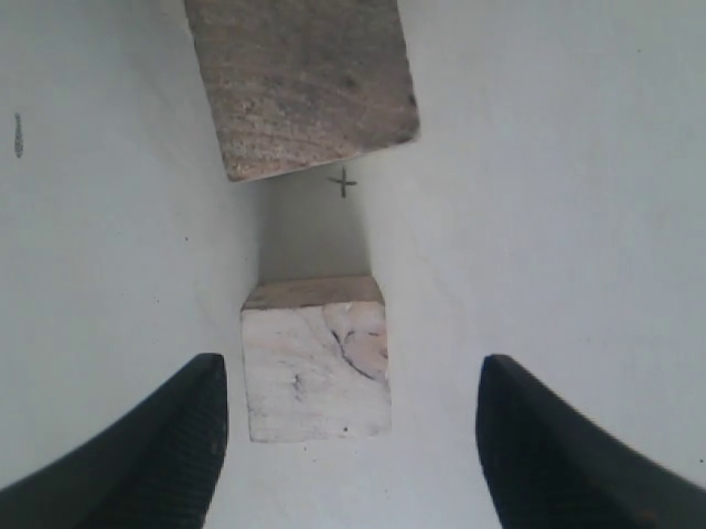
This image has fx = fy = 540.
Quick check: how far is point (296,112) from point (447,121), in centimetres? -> It comes to 6.8 cm.
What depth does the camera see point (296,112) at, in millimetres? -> 129 mm or so.
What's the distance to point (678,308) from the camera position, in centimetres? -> About 19.0 cm.
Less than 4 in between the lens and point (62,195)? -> Nope.
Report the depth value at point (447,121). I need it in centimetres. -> Somewhere near 18.0 cm.
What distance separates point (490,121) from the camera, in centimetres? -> It's 18.0 cm away.
